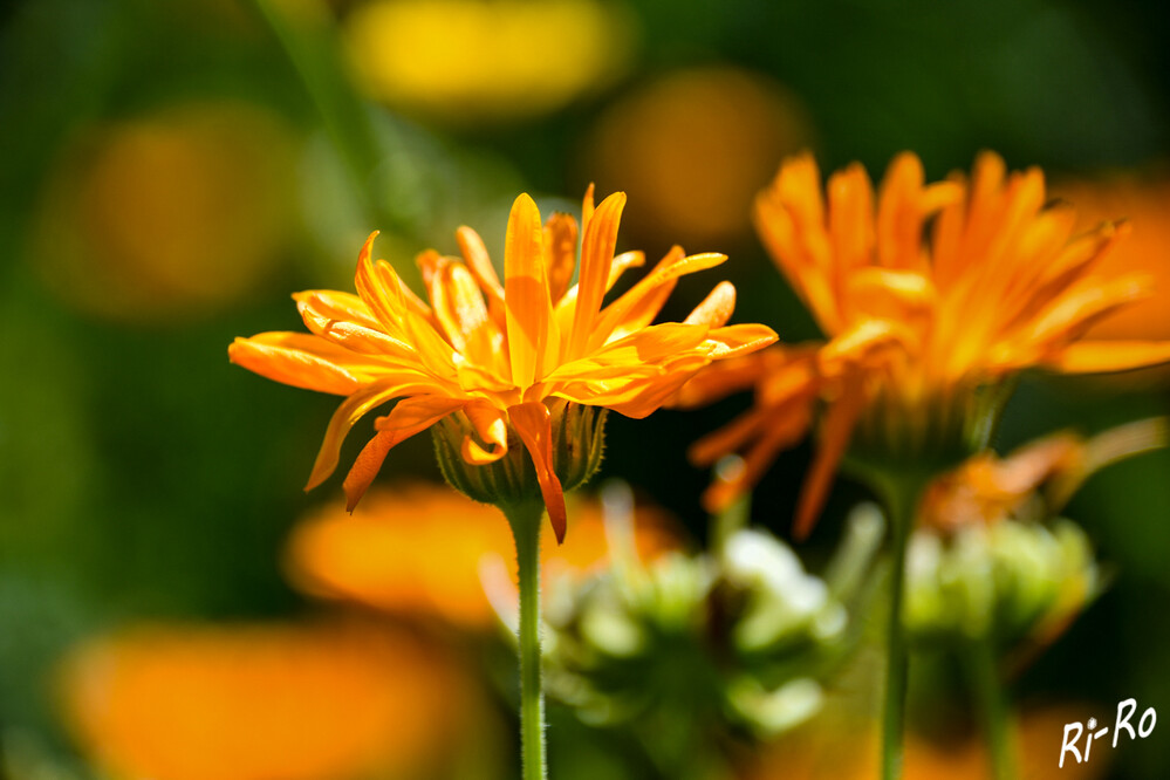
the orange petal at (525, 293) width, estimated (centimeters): 0.4
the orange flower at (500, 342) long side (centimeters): 5.2
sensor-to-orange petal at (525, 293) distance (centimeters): 19.2
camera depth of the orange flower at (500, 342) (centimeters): 20.3
